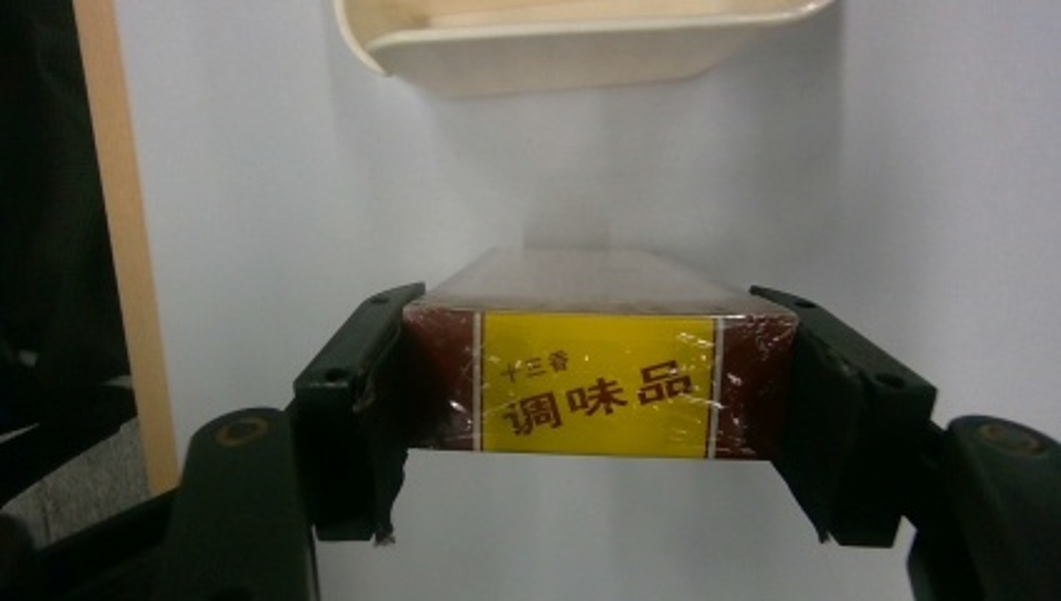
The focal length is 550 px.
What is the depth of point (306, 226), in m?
0.234
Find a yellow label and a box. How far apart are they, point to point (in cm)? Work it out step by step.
Yellow label: at (599, 381), depth ≈ 8.1 cm
Box: at (584, 351), depth ≈ 8.0 cm
Difference in the image plane ≈ 0.5 cm
Depth difference = 8.1 - 8.0 = 0.1 cm
Straight-line distance = √(difference in the image plane² + depth difference²) = √(0.5² + 0.1²) = 0.5 cm
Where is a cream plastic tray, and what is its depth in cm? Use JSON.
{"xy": [469, 46], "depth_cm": 13.8}
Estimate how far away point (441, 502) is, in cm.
24.9
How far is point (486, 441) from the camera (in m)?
0.084
